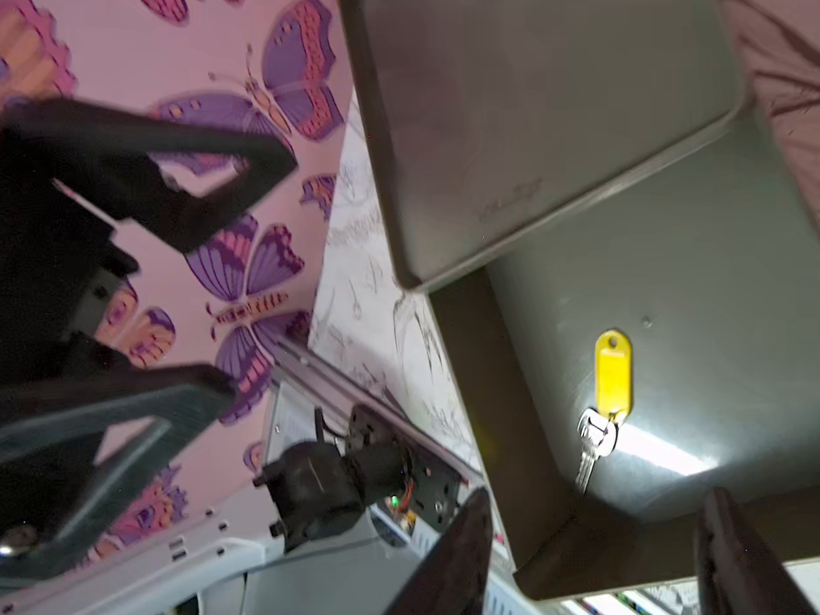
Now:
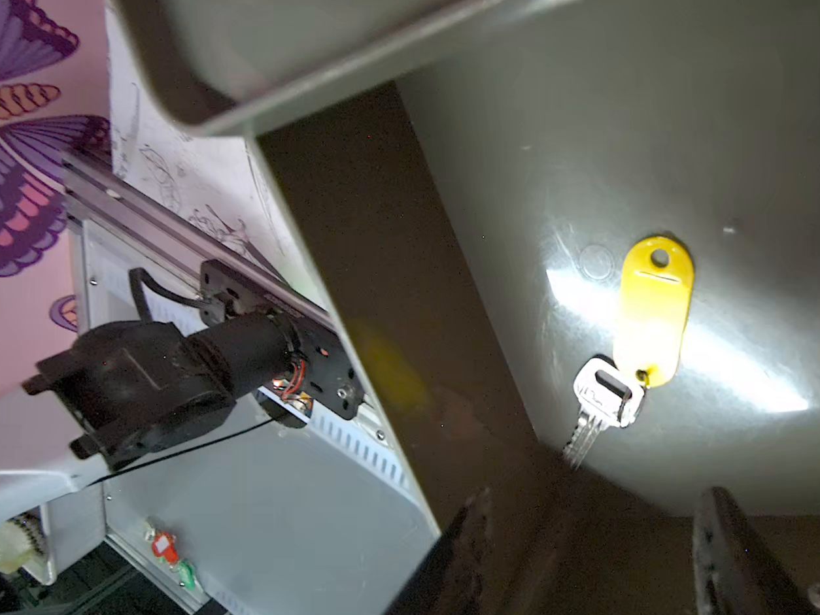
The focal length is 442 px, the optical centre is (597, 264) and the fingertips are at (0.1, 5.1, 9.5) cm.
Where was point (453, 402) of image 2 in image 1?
[511, 453]
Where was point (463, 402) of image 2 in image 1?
[517, 453]
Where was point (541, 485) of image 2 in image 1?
[563, 507]
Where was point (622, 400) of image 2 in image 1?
[604, 434]
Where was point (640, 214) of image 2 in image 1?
[602, 321]
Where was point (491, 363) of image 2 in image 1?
[530, 420]
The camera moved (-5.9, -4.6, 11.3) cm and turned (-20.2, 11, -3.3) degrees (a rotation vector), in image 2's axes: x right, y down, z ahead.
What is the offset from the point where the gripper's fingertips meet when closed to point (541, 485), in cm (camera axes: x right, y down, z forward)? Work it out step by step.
In image 1: (563, 507)
Lens distortion: small
Without the rotation = (563, 507) rotated by (20.2, -11, 3.3) degrees = (475, 331)
Disparity in y = 331 - 485 = -154 px
Pixels from centre = 331 - 264 = 67 px
Depth = (focal length · move down - pixels from centre · move ahead) / disparity = (442 · (-4.6) - 67 · 11.3) / (-154) = (-2033.2 - 757.1) / (-154) = -2790.3 / (-154) = 18.1 cm
Right of the camera ≈ -2.3 cm
Down from the camera ≈ 8.5 cm
From the fingertips = (right, down, depth) - fingertips = (-2.3, 8.5, 18.1) - (0.1, 5.1, 9.5) = (-2.4, 3.4, 8.6) cm
Between the fingers? no
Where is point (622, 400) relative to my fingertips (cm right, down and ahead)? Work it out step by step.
In image 1: (604, 434)
Lens distortion: small
Without the rotation = (604, 434) rotated by (20.2, -11, 3.3) degrees = (515, 269)
Disparity in y = 269 - 400 = -131 px
Pixels from centre = 269 - 264 = 5 px
Depth = (focal length · move down - pixels from centre · move ahead) / disparity = (442 · (-4.6) - 5 · 11.3) / (-131) = (-2033.2 - 56.5) / (-131) = -2089.7 / (-131) = 16.0 cm
Right of the camera ≈ 0.9 cm
Down from the camera ≈ 4.6 cm
From the fingertips = (right, down, depth) - fingertips = (0.9, 4.6, 16.0) - (0.1, 5.1, 9.5) = (0.8, -0.5, 6.5) cm
Between the fingers? no
